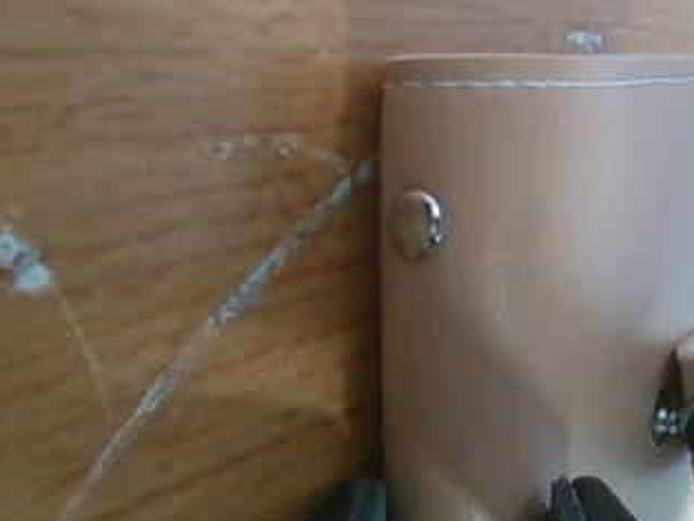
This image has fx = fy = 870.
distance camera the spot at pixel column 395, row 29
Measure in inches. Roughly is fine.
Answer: 4 inches
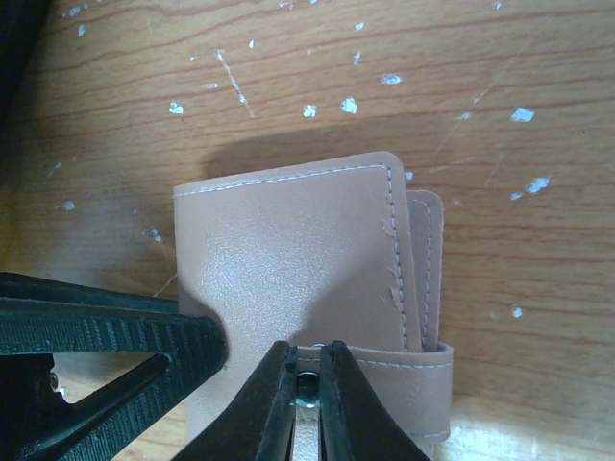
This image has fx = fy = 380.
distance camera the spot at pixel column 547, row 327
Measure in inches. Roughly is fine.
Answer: 4 inches
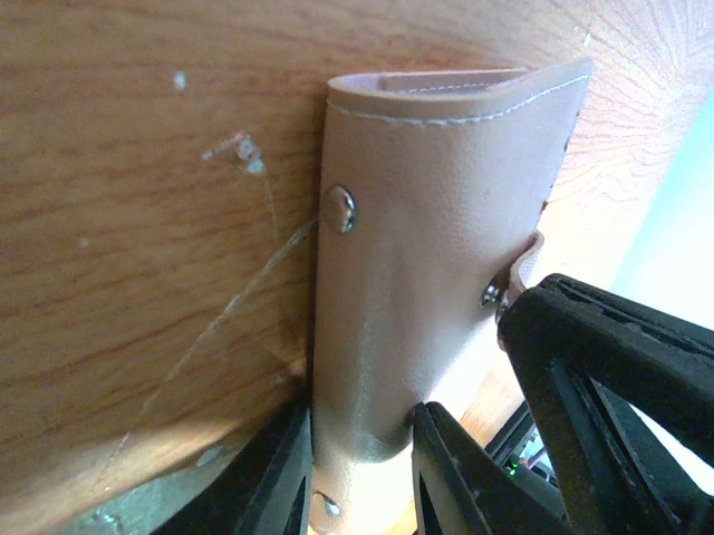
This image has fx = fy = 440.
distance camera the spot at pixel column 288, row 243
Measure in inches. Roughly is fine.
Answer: 3 inches
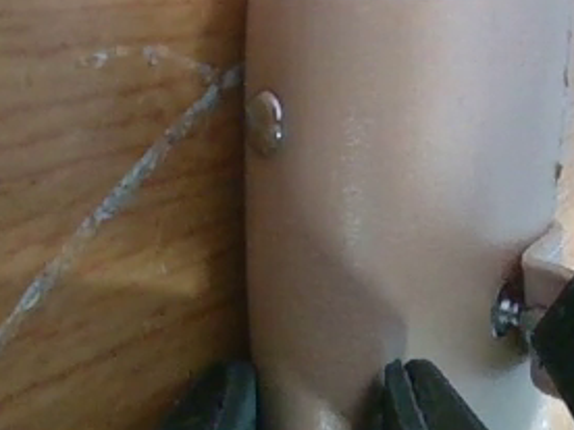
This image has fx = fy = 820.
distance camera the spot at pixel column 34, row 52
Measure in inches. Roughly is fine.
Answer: 3 inches
